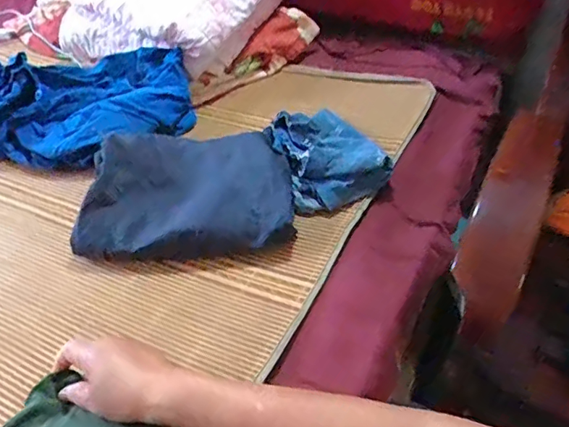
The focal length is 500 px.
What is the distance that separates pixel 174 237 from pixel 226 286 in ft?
0.329

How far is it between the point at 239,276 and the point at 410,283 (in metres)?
0.227

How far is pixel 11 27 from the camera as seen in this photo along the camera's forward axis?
4.064ft

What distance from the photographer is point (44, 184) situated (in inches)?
32.02

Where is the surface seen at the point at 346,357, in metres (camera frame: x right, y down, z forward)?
(0.077, 0.179, 0.626)

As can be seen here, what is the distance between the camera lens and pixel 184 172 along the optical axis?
0.735m

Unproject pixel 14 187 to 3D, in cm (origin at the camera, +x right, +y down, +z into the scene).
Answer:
(-43.6, -4.1, 81.2)

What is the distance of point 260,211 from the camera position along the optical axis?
0.654m

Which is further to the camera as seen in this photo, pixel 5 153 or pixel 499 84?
pixel 499 84

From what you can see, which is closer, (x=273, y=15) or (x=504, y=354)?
(x=504, y=354)

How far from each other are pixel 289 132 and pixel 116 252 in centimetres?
31.2

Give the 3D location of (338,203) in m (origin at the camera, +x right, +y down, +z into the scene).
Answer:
(0.075, -0.015, 0.702)

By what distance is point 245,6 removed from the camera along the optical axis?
979 mm

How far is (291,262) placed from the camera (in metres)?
0.646

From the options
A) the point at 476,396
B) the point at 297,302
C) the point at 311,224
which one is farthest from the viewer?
the point at 476,396

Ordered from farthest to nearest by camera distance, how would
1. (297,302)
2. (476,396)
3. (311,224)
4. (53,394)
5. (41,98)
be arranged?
(41,98) → (476,396) → (311,224) → (297,302) → (53,394)

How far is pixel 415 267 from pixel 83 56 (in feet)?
2.759

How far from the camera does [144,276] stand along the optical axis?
64.8cm

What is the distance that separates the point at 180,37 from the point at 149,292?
20.48 inches

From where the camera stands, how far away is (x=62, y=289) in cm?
63.8

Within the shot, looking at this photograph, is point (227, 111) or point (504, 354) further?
point (227, 111)

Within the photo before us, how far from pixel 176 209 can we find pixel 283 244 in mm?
156

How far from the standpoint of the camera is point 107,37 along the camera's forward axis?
1025mm
